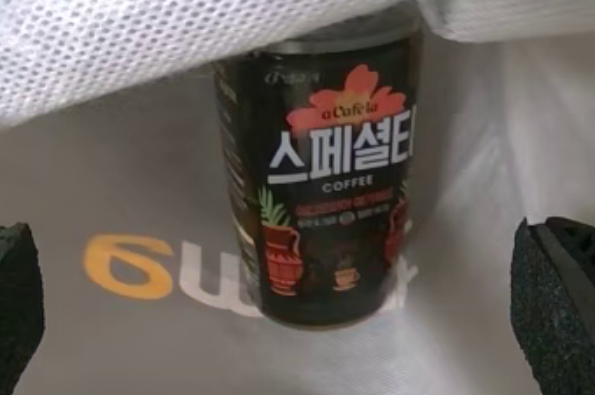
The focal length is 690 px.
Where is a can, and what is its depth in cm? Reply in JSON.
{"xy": [315, 105], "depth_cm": 21.5}
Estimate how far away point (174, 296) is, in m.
0.311
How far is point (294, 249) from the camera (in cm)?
24.8
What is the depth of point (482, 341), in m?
0.272
